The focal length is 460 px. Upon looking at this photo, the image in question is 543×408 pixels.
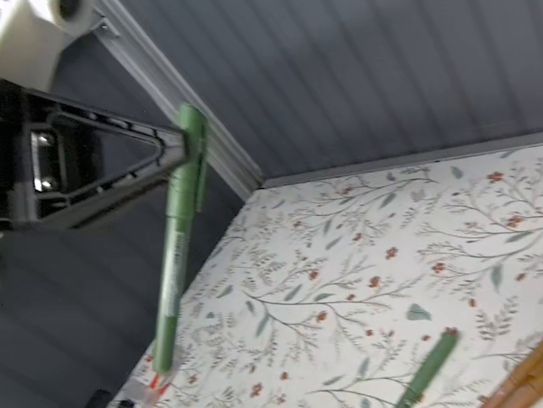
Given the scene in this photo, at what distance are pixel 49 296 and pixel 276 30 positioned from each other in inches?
18.61

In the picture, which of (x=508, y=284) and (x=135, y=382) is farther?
(x=135, y=382)

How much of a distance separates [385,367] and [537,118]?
328mm

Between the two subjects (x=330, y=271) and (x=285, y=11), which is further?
(x=285, y=11)

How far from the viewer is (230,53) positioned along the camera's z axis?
0.754m

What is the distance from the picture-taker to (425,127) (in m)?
0.620

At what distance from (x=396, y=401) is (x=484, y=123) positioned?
0.348 metres

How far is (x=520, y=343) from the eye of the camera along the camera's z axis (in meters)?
0.349

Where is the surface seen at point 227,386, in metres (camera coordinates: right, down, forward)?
(-0.047, 0.205, 0.572)

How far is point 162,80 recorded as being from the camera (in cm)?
87.3

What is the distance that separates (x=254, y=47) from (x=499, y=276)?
47.8 cm

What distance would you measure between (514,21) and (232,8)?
39.1 cm

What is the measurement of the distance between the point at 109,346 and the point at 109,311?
0.050 meters

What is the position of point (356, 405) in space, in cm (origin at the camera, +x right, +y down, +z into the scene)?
(8.2, 17.8, 42.4)

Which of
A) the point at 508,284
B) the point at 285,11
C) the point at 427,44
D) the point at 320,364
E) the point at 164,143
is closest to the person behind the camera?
the point at 164,143

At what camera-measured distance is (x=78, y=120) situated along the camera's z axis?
0.828ft

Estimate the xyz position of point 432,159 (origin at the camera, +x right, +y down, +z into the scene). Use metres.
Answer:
(0.231, -0.060, 0.628)

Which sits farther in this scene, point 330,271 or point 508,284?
point 330,271

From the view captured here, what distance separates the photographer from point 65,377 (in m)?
0.729

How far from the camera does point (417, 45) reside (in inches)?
21.16

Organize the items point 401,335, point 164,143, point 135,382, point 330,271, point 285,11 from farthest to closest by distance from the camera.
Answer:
point 135,382, point 285,11, point 330,271, point 401,335, point 164,143

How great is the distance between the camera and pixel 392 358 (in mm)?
432

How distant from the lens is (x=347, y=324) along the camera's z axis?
1.655 ft
